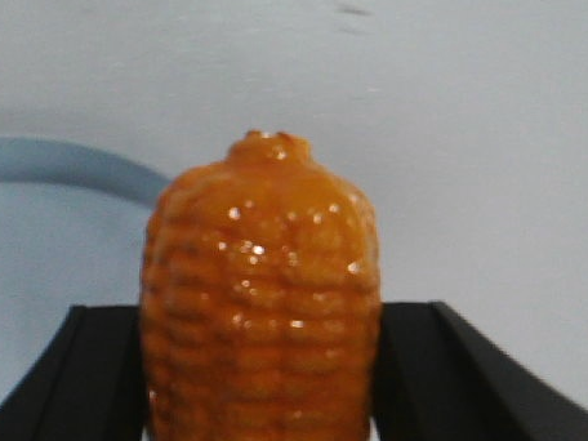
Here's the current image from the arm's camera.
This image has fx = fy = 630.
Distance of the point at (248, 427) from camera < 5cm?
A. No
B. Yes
A

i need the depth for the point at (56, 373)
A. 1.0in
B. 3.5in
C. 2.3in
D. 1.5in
B

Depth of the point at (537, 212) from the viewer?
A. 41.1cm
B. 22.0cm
B

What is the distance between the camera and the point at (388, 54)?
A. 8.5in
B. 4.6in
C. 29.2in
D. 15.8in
A

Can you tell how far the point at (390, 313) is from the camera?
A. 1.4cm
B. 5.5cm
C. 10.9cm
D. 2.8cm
C

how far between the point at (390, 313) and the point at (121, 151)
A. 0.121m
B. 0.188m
A

